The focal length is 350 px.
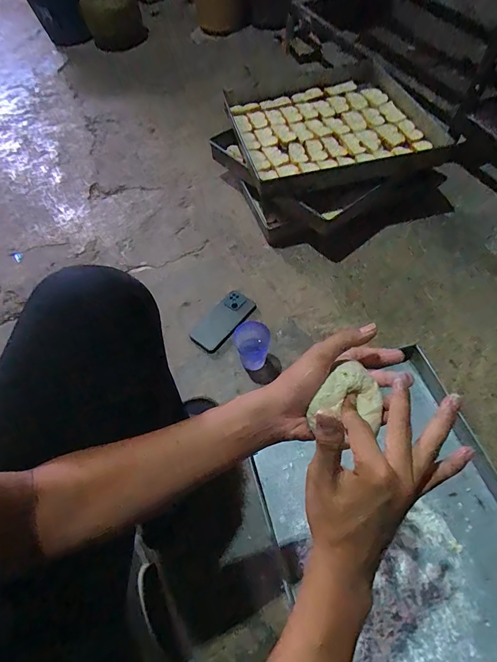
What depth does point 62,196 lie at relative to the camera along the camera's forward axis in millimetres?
1184

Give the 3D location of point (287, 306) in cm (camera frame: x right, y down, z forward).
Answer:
(9.9, -6.3, 88.7)

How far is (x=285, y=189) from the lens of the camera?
35.06 inches

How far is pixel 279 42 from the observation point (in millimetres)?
1684

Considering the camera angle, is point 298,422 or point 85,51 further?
point 85,51

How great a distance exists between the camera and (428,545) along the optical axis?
0.61 m

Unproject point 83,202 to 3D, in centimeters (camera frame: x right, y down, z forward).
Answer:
(-55.8, -43.6, 118.2)

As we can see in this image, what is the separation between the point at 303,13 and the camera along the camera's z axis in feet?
4.95

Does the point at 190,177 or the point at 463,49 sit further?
the point at 463,49

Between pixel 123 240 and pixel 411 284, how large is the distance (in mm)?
820

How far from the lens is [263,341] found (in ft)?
2.62

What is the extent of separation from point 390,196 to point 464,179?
257 millimetres

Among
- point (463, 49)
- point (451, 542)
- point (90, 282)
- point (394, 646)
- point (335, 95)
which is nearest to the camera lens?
point (90, 282)

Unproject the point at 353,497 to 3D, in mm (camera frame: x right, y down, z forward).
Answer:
(83, 131, 276)

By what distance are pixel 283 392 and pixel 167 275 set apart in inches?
28.20

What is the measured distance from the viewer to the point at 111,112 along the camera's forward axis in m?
1.45

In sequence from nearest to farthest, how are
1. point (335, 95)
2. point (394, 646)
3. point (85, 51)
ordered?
point (394, 646) < point (335, 95) < point (85, 51)

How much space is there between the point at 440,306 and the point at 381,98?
0.69 m

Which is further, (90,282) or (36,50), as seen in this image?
(36,50)

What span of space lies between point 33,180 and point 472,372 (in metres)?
1.50

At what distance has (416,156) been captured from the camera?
2.835ft

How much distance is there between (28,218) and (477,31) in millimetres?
1828

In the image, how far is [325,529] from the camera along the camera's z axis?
284 millimetres
